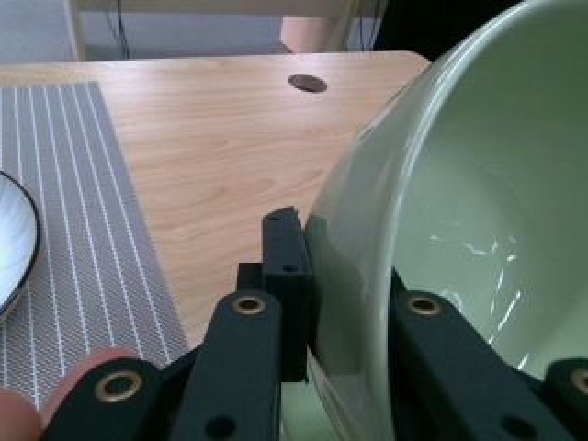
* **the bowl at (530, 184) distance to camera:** 166 mm
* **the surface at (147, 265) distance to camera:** 254 mm
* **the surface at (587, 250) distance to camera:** 166 mm
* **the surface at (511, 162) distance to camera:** 163 mm
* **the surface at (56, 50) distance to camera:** 1791 mm
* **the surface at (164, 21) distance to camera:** 2217 mm
